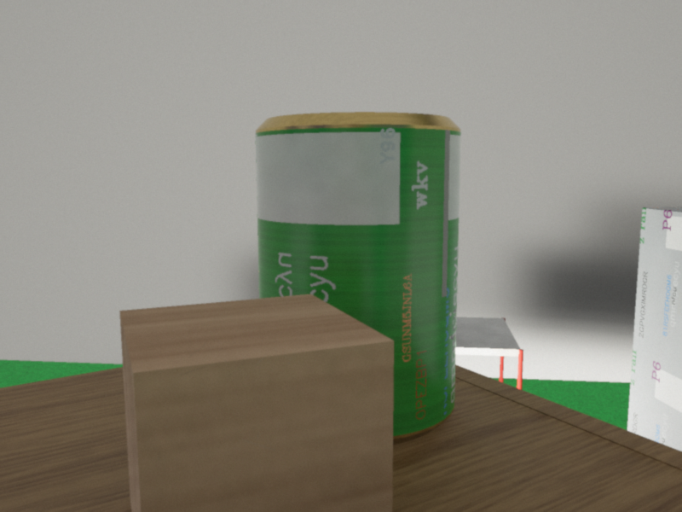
Check whether the distance from the camera to pixel x=443, y=276 is below 50 cm.
Options: No | Yes
Yes
Which one is less deep in the scene, the block at x=257, y=408 or pixel x=562, y=398?
Options: the block at x=257, y=408 | pixel x=562, y=398
the block at x=257, y=408
Which would the camera see as farther away: pixel x=545, y=389 or the can at x=370, y=237?
Options: the can at x=370, y=237 | pixel x=545, y=389
pixel x=545, y=389
Length of the straight line joining the block at x=257, y=408 and the can at x=370, y=237?
Options: 8.0 cm | 16.5 cm
8.0 cm
